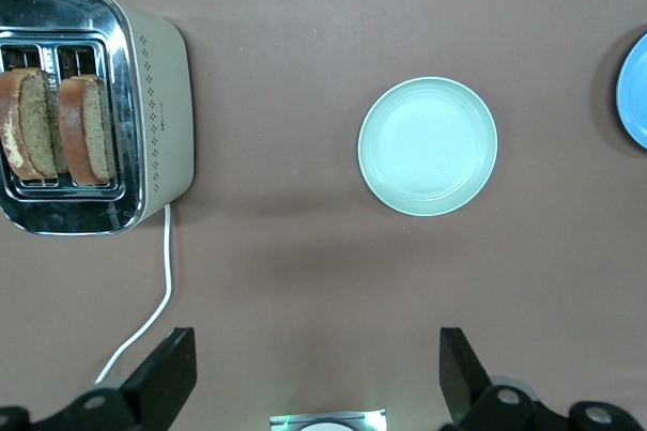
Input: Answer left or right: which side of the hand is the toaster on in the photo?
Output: left
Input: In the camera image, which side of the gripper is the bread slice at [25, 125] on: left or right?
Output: left
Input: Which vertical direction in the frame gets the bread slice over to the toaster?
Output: up
